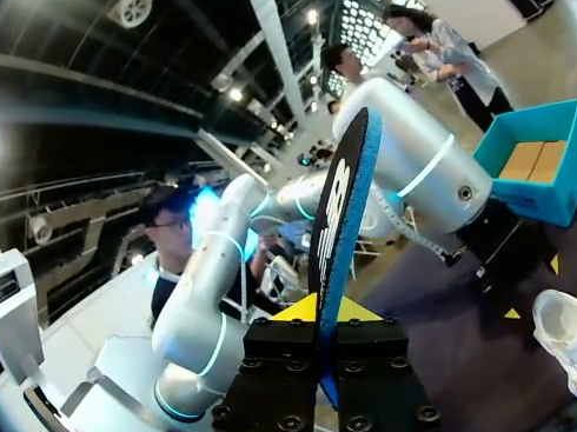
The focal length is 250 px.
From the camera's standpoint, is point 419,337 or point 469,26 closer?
point 419,337

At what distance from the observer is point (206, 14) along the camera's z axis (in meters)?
3.33

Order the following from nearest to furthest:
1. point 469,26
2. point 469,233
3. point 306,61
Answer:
1. point 469,233
2. point 469,26
3. point 306,61

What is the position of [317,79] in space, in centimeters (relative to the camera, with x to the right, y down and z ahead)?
(74.6, -406.8, 657.8)

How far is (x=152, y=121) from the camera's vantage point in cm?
435.9

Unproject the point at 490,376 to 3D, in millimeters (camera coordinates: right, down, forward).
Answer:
(370, 327, 283)

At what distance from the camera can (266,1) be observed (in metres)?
3.58

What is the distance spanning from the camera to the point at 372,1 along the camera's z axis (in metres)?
4.56

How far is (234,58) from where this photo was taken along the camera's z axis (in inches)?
193.53

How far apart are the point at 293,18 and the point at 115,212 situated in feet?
21.82

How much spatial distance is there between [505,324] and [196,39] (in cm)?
546.9

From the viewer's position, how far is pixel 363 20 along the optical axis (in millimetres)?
5104

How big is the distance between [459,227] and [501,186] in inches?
16.14

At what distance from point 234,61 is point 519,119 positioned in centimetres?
597.0

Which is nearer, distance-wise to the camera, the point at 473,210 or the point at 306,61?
the point at 473,210

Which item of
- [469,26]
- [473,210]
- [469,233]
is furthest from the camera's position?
[469,26]

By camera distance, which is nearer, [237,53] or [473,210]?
[473,210]

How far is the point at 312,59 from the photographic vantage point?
638.6 cm

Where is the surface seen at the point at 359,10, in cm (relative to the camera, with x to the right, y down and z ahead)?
(172.4, -574.0, 492.6)

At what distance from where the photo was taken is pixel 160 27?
286.9cm

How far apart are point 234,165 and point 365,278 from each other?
4.77m

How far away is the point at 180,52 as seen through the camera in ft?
12.17

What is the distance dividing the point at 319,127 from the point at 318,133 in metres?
0.17
